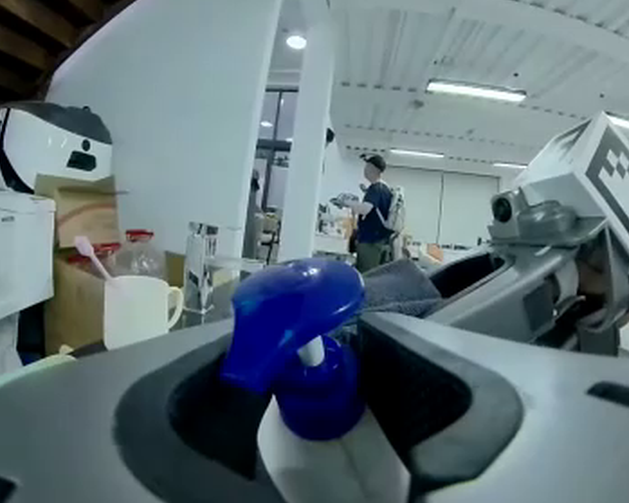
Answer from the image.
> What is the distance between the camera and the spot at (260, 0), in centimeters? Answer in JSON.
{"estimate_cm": 105.5}
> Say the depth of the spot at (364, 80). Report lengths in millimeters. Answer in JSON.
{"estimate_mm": 3098}
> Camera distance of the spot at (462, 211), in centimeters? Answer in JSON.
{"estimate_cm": 453.9}
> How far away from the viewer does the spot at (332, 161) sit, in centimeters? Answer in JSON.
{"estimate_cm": 457.5}
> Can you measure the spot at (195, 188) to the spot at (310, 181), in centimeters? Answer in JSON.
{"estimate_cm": 97.4}
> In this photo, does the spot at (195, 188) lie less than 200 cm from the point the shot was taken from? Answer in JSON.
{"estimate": true}
